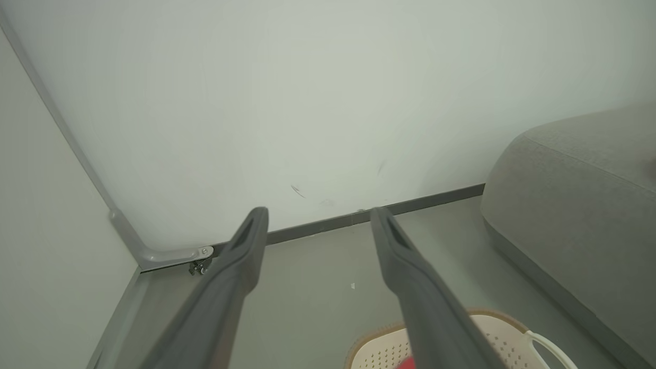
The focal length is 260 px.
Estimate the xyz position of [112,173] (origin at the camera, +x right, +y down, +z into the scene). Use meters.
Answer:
(-0.517, -0.027, 0.598)

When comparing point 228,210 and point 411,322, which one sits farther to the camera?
point 228,210

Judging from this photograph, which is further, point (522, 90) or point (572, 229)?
point (522, 90)

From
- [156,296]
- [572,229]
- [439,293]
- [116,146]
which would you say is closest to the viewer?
[439,293]

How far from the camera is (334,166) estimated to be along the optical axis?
2.391ft

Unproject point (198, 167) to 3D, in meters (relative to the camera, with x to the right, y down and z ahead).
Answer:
(-0.325, -0.042, 0.643)

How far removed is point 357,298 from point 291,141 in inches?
16.29

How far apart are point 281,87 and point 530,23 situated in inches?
25.89

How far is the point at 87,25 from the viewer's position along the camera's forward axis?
459mm

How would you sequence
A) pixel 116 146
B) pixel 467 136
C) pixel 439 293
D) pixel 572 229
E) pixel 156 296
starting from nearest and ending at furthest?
pixel 439 293
pixel 572 229
pixel 116 146
pixel 156 296
pixel 467 136

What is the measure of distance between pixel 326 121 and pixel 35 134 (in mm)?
593

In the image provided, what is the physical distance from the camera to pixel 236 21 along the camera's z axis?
20.30 inches

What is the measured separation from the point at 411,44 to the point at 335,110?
238 millimetres

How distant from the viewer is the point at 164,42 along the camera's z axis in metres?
0.505

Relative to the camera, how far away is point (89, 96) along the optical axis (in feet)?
1.695

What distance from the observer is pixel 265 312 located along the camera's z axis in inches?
23.97

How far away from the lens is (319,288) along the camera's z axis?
650 mm

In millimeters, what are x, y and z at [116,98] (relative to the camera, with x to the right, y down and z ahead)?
(-455, -185, 530)

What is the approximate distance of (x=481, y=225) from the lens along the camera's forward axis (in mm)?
773

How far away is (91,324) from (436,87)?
954 mm

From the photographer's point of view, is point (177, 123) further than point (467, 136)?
No

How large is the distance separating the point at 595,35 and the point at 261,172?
1.018 meters

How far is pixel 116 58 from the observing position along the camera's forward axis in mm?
498
